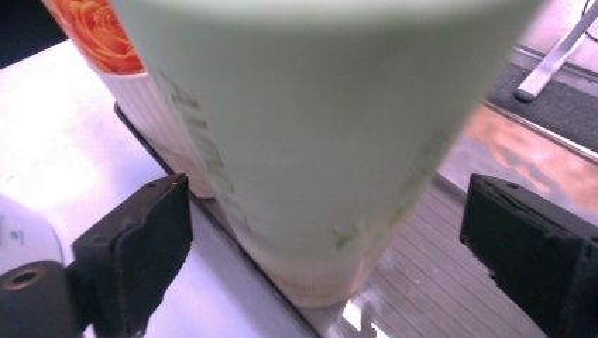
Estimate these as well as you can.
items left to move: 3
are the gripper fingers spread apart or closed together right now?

The fingers are spread apart.

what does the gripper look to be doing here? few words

picking up or placing a pale container

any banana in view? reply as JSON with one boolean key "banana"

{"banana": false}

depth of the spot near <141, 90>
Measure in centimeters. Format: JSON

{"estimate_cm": 13.5}

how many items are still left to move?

There are 3 items left to move.

